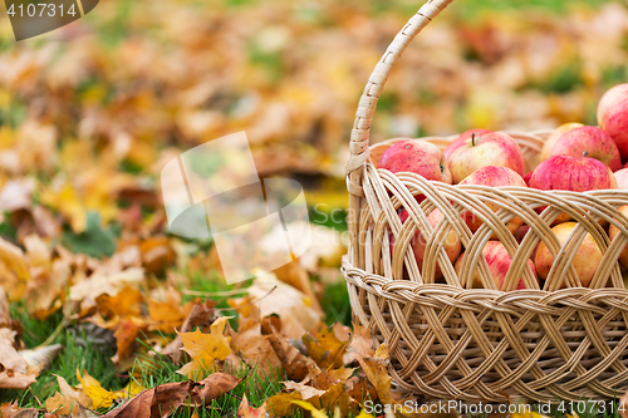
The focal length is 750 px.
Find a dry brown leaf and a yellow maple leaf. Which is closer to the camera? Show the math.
Dry brown leaf: at (285, 305), depth ≈ 78.2 cm
Yellow maple leaf: at (205, 349), depth ≈ 66.3 cm
Depths: 66.3 < 78.2
Closer to the camera: yellow maple leaf
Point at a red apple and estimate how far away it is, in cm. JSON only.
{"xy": [573, 175], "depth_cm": 62.0}
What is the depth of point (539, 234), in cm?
57.6
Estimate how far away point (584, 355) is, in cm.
60.5
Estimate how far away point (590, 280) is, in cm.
59.8
